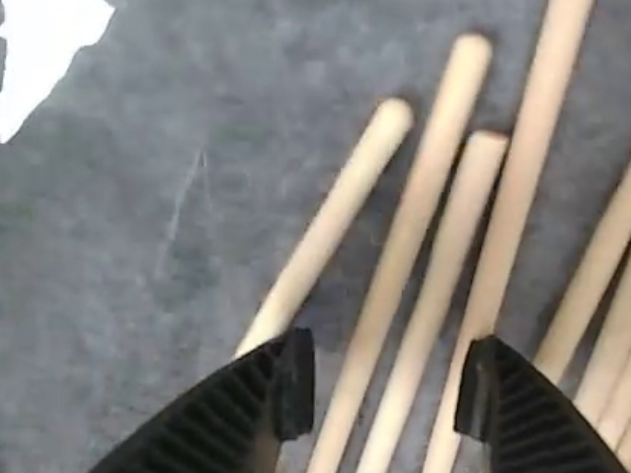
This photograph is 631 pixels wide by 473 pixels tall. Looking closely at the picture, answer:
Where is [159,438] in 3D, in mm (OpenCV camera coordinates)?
(-21, 28, 97)

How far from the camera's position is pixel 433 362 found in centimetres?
12.5

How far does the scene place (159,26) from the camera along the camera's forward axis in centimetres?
9.8

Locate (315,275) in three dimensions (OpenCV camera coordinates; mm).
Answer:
(0, 7, 116)

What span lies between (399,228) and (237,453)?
0.042 metres

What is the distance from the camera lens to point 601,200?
10.6 cm

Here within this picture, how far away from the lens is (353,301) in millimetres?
119

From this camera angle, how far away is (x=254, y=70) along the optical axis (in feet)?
0.329

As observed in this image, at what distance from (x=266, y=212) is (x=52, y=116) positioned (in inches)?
1.35

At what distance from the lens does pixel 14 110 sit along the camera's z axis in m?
0.106

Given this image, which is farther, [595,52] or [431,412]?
[431,412]

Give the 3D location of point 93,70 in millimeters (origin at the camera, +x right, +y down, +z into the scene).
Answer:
(-32, -24, 102)

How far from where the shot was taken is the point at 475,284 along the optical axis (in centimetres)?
11.5

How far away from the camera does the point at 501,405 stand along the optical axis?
0.336 ft

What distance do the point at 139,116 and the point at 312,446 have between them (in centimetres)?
7.2

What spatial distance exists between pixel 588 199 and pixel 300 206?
0.046 meters

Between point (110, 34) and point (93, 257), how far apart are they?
0.122ft

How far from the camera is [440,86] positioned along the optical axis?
3.90 inches

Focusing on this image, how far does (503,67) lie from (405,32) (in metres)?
0.015

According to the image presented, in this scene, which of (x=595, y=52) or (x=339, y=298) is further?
(x=339, y=298)

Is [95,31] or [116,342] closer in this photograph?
[95,31]
